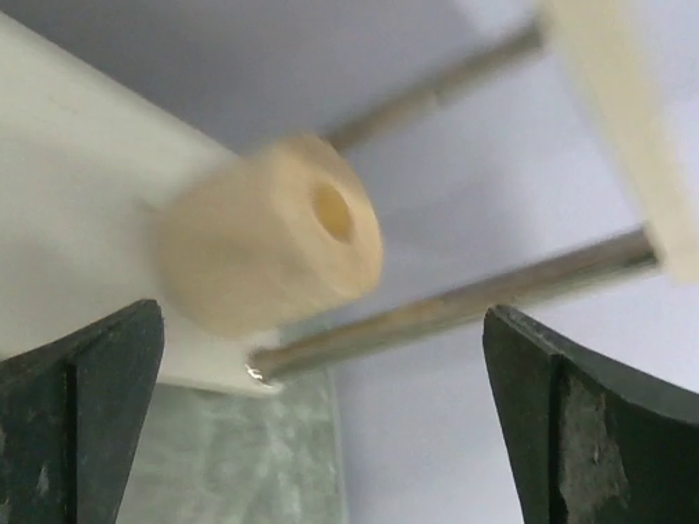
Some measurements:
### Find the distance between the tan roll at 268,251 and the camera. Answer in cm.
~31.8 cm

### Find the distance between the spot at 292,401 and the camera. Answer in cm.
~51.3 cm

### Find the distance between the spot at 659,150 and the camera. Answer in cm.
~17.0 cm

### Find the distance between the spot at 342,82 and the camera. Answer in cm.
~47.2 cm

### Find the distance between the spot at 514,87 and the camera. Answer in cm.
~48.6 cm

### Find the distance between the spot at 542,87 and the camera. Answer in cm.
~48.8 cm

